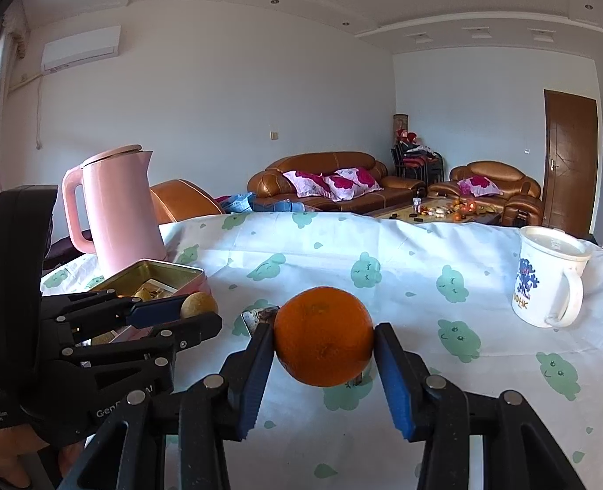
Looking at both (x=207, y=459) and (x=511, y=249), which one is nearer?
(x=207, y=459)

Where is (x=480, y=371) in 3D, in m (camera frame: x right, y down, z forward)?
(0.154, 0.109, 0.178)

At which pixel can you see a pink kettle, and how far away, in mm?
(114, 208), 367 mm

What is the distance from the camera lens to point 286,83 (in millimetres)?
2830

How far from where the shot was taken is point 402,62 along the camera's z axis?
370.4cm

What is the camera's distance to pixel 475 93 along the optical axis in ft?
9.777

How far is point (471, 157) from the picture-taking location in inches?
132.15

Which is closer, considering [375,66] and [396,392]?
[396,392]

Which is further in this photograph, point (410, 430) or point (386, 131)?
point (386, 131)

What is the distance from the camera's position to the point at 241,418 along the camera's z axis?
0.207ft

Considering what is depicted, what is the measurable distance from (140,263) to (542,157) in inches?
171.75

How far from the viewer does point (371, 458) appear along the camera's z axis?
0.128m

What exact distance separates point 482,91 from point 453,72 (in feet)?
1.903

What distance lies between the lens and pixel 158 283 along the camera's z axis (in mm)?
367

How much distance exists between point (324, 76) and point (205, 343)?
3.745 m

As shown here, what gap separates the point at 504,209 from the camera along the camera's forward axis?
2.352 meters

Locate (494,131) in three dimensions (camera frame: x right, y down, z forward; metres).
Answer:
(2.779, -1.738, 2.954)

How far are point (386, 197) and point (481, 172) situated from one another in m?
1.607

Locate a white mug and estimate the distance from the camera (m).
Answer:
(545, 275), 0.192 m
